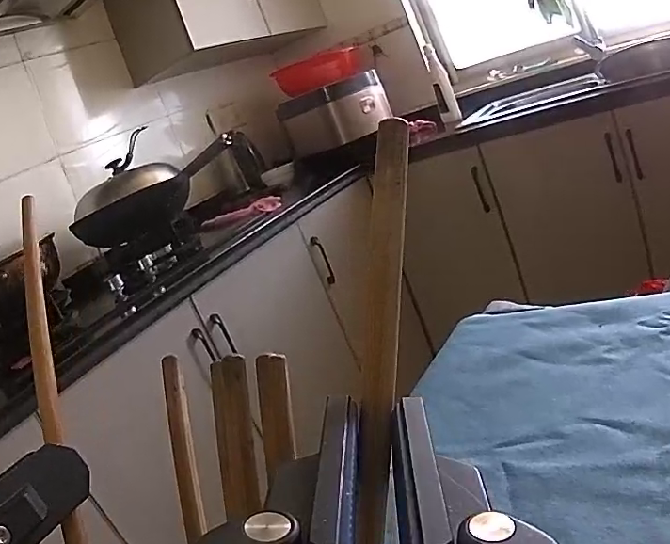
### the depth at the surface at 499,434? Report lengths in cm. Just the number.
41.1

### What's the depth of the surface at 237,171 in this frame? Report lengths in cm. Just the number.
187.6

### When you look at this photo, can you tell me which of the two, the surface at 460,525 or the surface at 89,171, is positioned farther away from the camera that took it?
surface at 89,171

